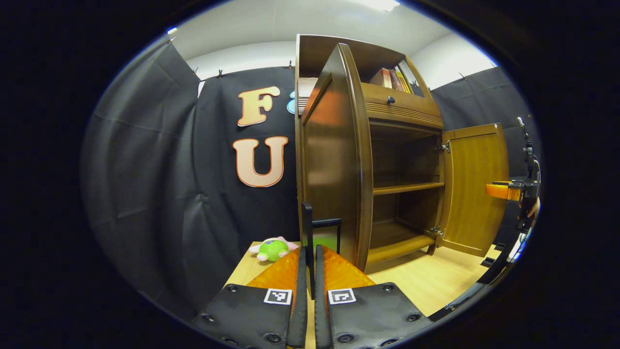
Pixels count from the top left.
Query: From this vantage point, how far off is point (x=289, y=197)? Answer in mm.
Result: Point (x=289, y=197) has a depth from the camera of 867 millimeters.
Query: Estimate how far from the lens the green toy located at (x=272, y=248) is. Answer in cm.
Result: Seen from the camera, the green toy located at (x=272, y=248) lies at a depth of 55.6 centimeters.
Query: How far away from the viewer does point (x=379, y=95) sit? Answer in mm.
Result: The z-distance from the camera to point (x=379, y=95) is 378 millimeters.
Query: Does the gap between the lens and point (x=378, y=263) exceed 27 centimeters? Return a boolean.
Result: true
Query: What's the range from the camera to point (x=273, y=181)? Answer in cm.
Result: Point (x=273, y=181) lies at roughly 85.6 centimeters from the camera.
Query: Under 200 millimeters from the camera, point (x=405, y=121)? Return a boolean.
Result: false
